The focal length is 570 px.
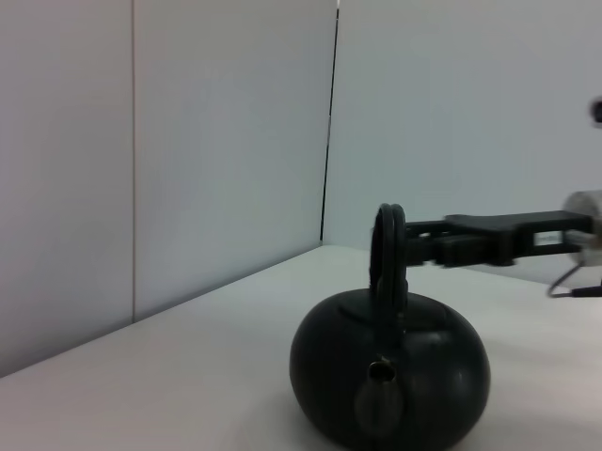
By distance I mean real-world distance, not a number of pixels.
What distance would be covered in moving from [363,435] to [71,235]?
303mm

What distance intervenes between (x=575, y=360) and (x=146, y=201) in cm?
43.6

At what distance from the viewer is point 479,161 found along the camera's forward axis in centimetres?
79.9

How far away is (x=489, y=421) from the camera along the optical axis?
1.393 feet

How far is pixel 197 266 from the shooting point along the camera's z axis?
26.00 inches

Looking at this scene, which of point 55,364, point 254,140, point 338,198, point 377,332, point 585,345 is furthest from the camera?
point 338,198

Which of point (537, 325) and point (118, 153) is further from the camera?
point (537, 325)

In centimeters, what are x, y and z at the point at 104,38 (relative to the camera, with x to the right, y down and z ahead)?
(-16.1, -16.1, 49.1)

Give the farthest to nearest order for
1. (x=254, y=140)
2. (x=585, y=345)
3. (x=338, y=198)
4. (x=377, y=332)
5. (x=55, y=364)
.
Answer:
(x=338, y=198)
(x=254, y=140)
(x=585, y=345)
(x=55, y=364)
(x=377, y=332)

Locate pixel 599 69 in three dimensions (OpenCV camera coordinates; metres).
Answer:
(0.374, -0.194, 0.710)

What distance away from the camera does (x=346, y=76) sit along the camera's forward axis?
2.854ft

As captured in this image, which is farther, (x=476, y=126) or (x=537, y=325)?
(x=476, y=126)

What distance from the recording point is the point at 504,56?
75.9cm

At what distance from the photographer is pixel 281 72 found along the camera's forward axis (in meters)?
0.748

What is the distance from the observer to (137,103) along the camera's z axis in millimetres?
537

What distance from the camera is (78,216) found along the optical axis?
502 mm

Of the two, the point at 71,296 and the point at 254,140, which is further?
the point at 254,140

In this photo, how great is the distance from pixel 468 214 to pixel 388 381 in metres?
0.532

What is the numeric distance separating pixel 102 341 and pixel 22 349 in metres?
0.069

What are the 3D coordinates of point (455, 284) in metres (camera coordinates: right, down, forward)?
(0.211, 0.074, 0.755)

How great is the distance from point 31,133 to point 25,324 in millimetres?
156

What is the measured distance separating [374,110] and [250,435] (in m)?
0.585

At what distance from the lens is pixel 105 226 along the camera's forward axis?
53.0 centimetres
